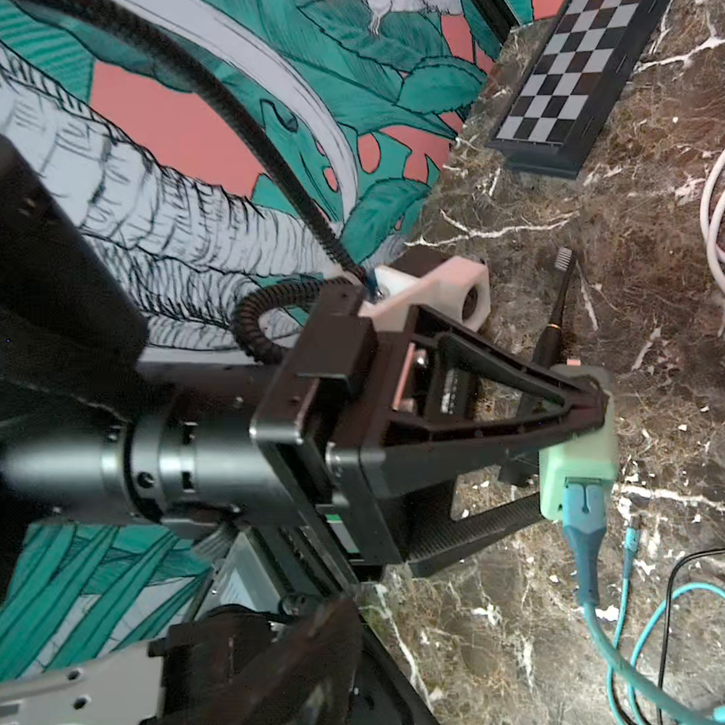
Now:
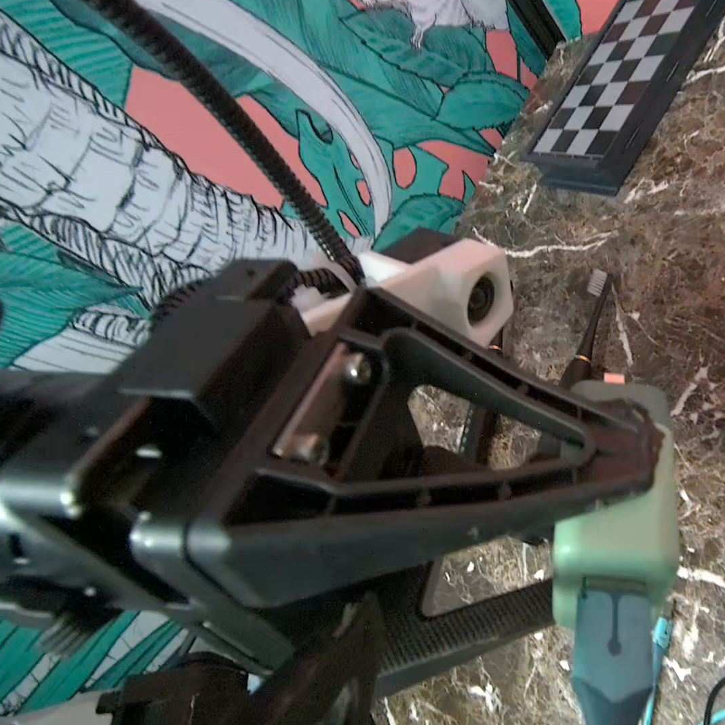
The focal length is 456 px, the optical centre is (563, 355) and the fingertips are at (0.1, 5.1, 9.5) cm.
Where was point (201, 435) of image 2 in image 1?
[346, 399]
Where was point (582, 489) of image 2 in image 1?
[566, 426]
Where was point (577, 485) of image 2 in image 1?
[562, 425]
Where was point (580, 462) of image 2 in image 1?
[562, 412]
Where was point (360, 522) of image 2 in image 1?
[448, 445]
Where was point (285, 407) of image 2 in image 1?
[390, 383]
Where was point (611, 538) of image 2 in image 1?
[580, 454]
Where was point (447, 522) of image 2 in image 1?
[493, 445]
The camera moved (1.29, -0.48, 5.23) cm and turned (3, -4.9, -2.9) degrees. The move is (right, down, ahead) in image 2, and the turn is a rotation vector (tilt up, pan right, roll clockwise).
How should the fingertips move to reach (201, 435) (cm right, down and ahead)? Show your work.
In image 1: (346, 399)
Lens distortion: small
With the camera's turn undone = (346, 399) rotated by (-3, 4.9, 2.9) degrees = (389, 411)
Parallax in x = 389 − 201 = 188 px
Pixels from centre = 389 − 563 = -174 px
Depth = (focal length × move right − pixels from centre × move ahead) ÷ parallax = (456 × 1.29 − (-174) × 5.23) ÷ 188 = (588.24 − (-910.02)) ÷ 188 = 1498.26 ÷ 188 = 8.0 cm
Right of the camera = (x − centre x) × depth ÷ focal length = (201 − 563) × 8.0 ÷ 456 = -6.4 cm
Down from the camera = (y − centre y) × depth ÷ focal length = (435 − 355) × 8.0 ÷ 456 = 1.4 cm
Offset = (right, down, depth) − fingertips = (-6.4, 1.4, 8.0) − (0.1, 5.1, 9.5) = (-6.5, -3.7, -1.5) cm
Between the fingers? no
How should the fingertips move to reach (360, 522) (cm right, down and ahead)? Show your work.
In image 1: (448, 445)
Lens distortion: small
With the camera's turn undone = (448, 445) rotated by (-3, 4.9, 2.9) degrees = (483, 463)
Parallax in x = 483 − 360 = 123 px
Pixels from centre = 483 − 563 = -80 px
Depth = (focal length × move right − pixels from centre × move ahead) ÷ parallax = (456 × 1.29 − (-80) × 5.23) ÷ 123 = (588.24 − (-418.4)) ÷ 123 = 1006.64 ÷ 123 = 8.2 cm
Right of the camera ≈ -3.7 cm
Down from the camera ≈ 2.8 cm
Offset = (right, down, depth) − fingertips = (-3.7, 2.8, 8.2) − (0.1, 5.1, 9.5) = (-3.8, -2.3, -1.3) cm
Between the fingers? no
